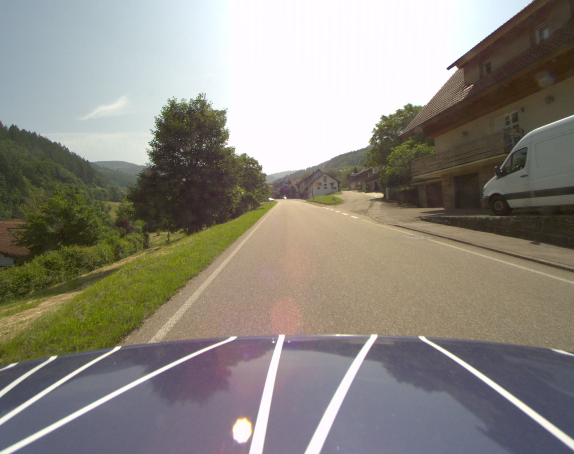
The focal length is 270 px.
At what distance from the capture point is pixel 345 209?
28026 millimetres

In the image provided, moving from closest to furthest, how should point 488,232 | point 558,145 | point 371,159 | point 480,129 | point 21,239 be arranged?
1. point 558,145
2. point 488,232
3. point 480,129
4. point 21,239
5. point 371,159

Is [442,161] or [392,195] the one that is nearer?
[442,161]

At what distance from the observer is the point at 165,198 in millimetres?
18817

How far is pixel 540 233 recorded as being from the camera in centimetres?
757

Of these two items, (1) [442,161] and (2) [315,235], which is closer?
(2) [315,235]

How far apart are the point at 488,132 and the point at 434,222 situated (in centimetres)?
603

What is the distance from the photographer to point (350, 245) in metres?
9.25

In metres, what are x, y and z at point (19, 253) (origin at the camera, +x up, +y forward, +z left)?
(-2.64, 28.01, 27.56)

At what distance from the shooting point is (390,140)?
118ft

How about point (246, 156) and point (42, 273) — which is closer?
point (42, 273)

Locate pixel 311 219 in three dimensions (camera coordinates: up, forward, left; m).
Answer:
(0.62, 19.58, -1.71)

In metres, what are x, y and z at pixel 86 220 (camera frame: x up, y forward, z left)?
(0.77, 28.20, 21.01)

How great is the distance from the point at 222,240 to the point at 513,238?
30.9ft

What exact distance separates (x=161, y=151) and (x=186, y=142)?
1970mm

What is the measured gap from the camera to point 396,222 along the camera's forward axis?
15.2 metres

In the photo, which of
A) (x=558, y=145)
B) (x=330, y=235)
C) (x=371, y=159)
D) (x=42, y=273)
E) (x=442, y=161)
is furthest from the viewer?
(x=371, y=159)

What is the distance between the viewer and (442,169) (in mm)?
15932

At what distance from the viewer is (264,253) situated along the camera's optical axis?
8.35 metres

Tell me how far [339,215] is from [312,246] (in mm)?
13713

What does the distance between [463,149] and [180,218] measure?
1713 centimetres

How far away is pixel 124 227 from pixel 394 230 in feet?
214

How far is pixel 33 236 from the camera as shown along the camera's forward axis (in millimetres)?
25389
